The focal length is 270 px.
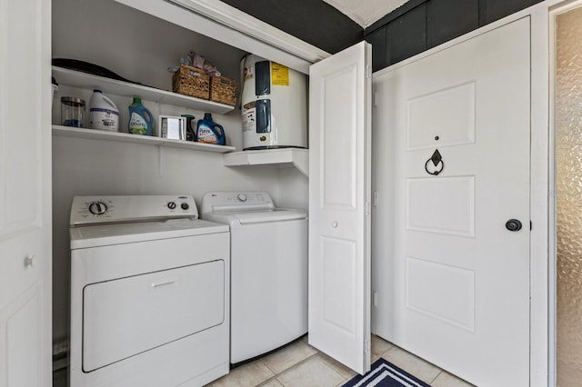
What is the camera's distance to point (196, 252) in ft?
4.89

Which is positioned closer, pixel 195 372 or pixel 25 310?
pixel 25 310

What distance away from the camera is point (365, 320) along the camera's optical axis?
158 cm

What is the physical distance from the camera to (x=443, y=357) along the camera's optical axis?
1.66 m

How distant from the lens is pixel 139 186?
1.92 meters

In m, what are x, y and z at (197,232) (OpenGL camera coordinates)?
(-0.52, -0.22, -1.50)

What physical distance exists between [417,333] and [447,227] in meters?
0.75

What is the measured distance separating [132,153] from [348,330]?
1888 mm

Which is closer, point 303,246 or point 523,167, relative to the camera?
point 523,167

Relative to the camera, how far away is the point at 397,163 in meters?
1.85

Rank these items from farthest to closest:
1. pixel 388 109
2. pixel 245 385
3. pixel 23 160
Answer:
pixel 388 109 → pixel 245 385 → pixel 23 160

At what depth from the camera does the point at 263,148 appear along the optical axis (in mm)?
1980

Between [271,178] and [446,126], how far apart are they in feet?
5.12

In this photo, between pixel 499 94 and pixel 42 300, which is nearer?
pixel 42 300

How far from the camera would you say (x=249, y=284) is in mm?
1701

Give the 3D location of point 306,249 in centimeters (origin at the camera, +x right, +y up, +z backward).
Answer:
(12, -42, -200)

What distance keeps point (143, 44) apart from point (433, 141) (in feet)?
6.97

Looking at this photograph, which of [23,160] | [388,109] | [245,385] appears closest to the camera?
[23,160]

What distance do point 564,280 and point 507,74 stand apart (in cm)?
107

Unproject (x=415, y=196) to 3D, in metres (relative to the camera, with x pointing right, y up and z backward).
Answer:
(0.82, -0.02, -1.77)

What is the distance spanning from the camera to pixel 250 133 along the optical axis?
6.67 feet

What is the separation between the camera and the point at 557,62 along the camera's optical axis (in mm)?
1285

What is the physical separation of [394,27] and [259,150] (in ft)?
4.36
